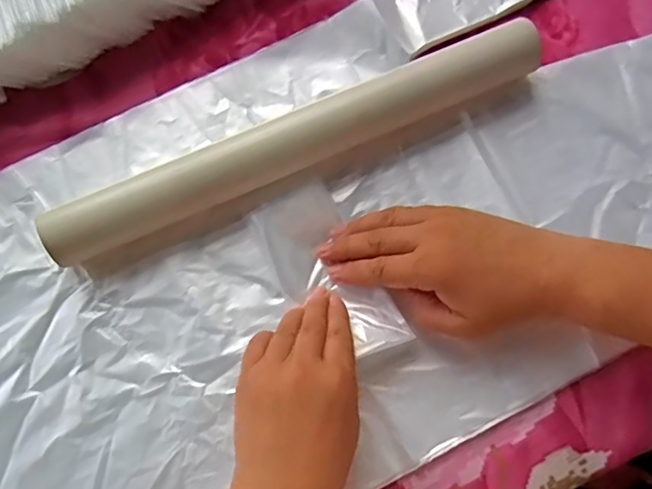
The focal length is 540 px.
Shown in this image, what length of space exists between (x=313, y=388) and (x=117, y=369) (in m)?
0.144

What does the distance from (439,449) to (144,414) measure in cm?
18.9

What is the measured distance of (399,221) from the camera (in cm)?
34.0

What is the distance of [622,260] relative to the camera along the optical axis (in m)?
0.309

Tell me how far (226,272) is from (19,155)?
0.596ft

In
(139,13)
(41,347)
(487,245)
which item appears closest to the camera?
(487,245)

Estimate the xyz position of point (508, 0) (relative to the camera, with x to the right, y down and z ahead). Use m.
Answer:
(0.139, -0.186, 0.418)

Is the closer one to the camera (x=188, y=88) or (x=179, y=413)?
(x=179, y=413)

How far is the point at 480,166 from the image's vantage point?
15.16 inches

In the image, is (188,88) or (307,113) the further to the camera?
(188,88)

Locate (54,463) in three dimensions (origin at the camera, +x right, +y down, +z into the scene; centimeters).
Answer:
(-17.3, 13.9, 33.1)

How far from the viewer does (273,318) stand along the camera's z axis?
35.7 centimetres

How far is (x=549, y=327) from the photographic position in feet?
1.165

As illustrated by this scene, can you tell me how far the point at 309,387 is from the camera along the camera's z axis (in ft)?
0.936

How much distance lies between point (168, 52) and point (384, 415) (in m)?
0.307

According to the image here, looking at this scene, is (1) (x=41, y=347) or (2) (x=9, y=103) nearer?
(1) (x=41, y=347)

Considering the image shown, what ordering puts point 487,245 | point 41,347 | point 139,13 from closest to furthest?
1. point 487,245
2. point 41,347
3. point 139,13

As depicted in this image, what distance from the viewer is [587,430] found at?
13.70 inches

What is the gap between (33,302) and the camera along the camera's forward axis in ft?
1.173

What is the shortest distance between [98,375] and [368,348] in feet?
0.582

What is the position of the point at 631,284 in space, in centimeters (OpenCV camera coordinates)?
(16.8, 2.2, 30.1)

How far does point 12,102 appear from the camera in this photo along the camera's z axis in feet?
1.316

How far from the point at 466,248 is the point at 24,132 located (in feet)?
1.083
